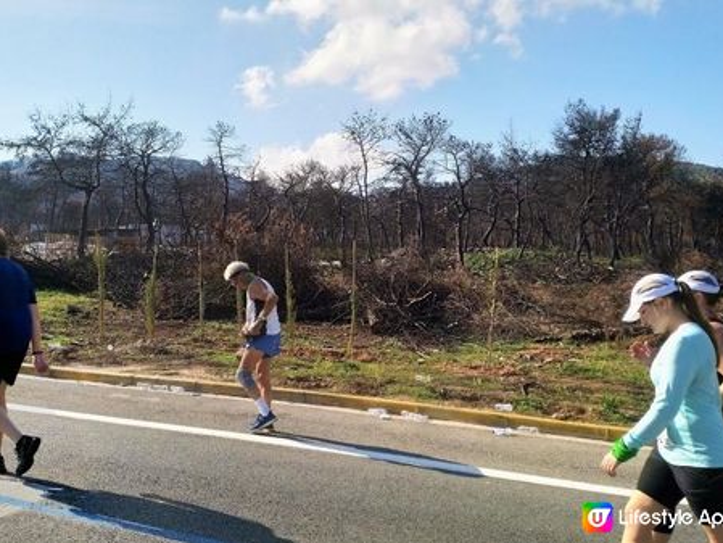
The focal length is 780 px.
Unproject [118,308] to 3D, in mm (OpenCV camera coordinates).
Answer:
(-6573, 1001, 20699)

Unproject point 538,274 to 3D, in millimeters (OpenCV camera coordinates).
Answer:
(6418, 117, 28504)

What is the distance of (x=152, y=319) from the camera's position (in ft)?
48.4

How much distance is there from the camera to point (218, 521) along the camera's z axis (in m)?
5.02

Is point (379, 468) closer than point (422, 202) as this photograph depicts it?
Yes

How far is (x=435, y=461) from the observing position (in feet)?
22.4

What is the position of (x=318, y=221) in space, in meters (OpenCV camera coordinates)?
(-3.14, -3.60, 55.79)

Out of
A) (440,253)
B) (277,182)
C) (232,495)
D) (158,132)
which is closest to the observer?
(232,495)

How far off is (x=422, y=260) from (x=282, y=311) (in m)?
3.77

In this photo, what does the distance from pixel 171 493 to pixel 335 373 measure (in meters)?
5.90

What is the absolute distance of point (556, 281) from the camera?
27.2 meters

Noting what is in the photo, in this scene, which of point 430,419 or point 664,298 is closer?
point 664,298

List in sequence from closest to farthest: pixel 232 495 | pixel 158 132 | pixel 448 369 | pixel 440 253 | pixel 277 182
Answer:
pixel 232 495 → pixel 448 369 → pixel 440 253 → pixel 158 132 → pixel 277 182

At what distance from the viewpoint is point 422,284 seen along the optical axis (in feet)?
60.0

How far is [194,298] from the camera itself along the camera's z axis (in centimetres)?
1934

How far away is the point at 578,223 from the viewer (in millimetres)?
50140

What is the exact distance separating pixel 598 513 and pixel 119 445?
4.17 metres

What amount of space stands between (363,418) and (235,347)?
5877 millimetres

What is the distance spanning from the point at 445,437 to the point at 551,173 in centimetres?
4763

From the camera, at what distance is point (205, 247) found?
20.9 meters

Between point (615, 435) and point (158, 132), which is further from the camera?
point (158, 132)

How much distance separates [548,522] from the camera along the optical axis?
530cm

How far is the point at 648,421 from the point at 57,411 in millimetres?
6960
